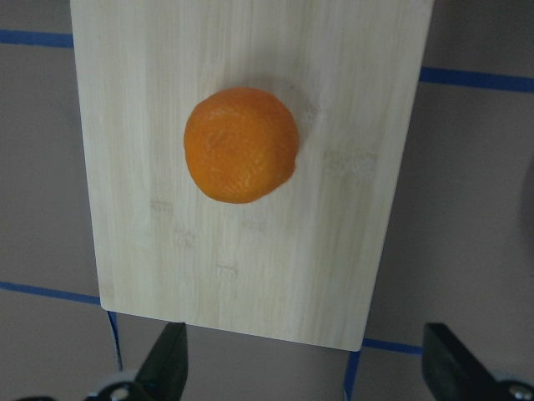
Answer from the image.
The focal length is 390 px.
<question>In the real world, how wide is the orange? No need to be exact. Reply in plain English.</question>
<answer>The orange has a width of 0.07 metres.</answer>
<question>Estimate how far from the lens the orange is. No need to be exact. Reply in plain English.</question>
<answer>The z-distance from the camera to the orange is 0.20 metres.</answer>
